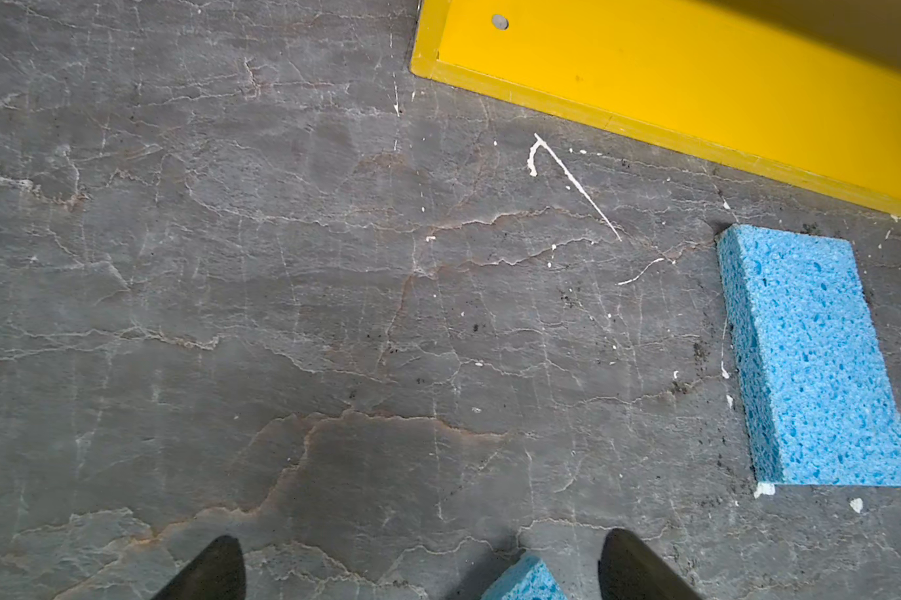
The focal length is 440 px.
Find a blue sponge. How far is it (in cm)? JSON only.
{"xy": [825, 423], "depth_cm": 20.7}
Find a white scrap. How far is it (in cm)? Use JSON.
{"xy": [540, 142], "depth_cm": 23.7}
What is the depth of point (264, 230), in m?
0.192
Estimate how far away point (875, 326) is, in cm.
24.8
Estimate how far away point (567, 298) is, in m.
0.213
